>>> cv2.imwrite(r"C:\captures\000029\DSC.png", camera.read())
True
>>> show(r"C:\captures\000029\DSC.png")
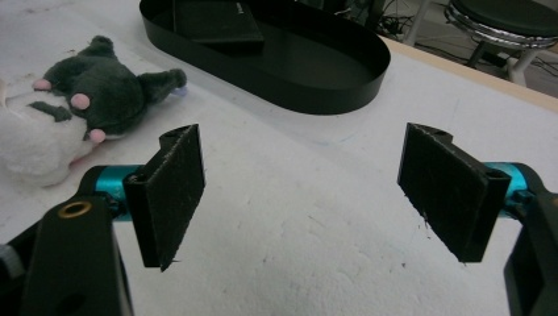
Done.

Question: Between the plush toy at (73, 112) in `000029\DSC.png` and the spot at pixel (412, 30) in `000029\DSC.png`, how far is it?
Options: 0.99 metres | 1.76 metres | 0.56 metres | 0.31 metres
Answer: 1.76 metres

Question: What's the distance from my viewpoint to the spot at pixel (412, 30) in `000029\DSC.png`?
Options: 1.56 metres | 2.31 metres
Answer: 1.56 metres

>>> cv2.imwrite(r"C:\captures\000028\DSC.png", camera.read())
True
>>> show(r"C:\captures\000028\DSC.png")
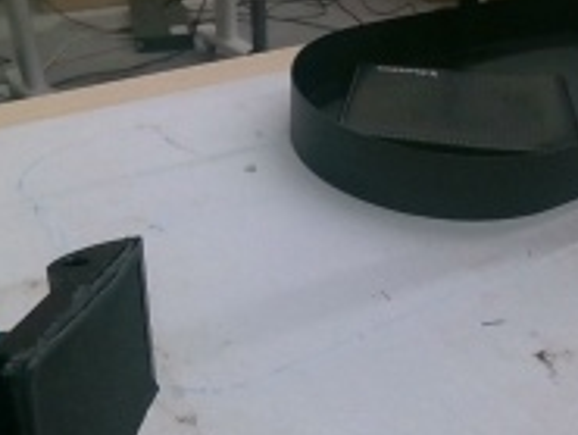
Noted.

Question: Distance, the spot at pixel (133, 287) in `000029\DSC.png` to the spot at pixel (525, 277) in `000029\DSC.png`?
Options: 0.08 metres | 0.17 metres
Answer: 0.17 metres

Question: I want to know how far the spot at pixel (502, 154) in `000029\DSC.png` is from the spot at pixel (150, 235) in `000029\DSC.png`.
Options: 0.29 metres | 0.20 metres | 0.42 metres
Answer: 0.29 metres

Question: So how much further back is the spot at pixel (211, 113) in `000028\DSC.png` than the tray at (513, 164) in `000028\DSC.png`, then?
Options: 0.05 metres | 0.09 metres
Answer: 0.09 metres

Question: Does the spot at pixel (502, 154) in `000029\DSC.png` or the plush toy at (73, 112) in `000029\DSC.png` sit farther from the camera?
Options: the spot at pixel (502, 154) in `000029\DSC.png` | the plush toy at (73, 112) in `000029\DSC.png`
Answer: the spot at pixel (502, 154) in `000029\DSC.png`

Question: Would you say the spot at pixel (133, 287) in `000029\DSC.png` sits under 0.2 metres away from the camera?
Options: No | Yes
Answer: Yes

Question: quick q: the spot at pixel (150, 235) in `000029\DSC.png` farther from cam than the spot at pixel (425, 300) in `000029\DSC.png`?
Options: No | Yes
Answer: No

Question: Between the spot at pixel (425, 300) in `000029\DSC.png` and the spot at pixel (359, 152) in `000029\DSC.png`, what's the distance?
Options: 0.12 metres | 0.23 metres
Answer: 0.12 metres

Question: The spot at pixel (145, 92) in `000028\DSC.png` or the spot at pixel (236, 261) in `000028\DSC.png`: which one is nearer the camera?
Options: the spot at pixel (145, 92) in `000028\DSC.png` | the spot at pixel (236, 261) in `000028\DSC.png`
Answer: the spot at pixel (236, 261) in `000028\DSC.png`

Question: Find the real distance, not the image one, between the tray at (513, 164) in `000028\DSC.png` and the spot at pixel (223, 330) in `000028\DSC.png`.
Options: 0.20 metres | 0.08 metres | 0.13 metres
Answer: 0.13 metres

